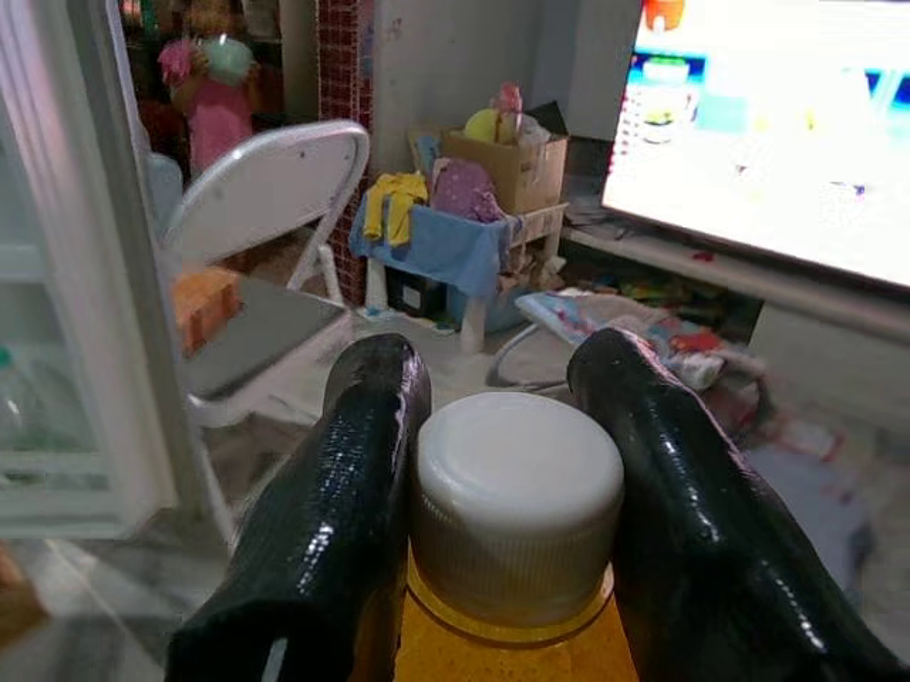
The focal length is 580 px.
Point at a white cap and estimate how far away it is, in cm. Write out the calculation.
Location: (519, 475)
Edge pixels: (507, 625), (525, 394)
Span in pixels = √((525 − 507)² + (625 − 394)²) = 232 px
Actual span ≈ 3.0 cm
Depth = focal length × actual span / span in pixels = 580 × 3.0 / 232 = 7.5 cm
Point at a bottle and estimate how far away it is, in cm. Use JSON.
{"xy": [23, 415], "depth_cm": 70.5}
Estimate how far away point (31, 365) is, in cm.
68.4
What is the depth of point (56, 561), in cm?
101.6
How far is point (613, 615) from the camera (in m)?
0.077
